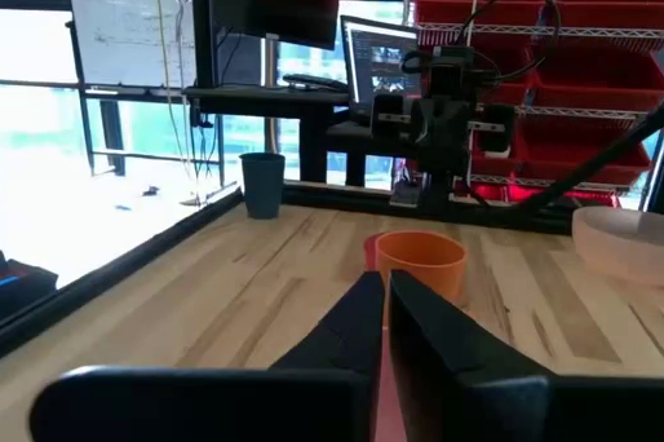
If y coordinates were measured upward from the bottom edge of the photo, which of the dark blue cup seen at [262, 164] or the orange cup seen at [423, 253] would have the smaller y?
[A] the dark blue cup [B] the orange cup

B

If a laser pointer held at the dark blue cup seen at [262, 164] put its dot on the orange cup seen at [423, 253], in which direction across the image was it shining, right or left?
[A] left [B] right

B

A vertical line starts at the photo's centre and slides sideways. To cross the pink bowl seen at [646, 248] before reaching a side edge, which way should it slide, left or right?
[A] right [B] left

A

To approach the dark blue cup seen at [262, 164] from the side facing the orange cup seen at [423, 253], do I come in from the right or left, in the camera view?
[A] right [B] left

A

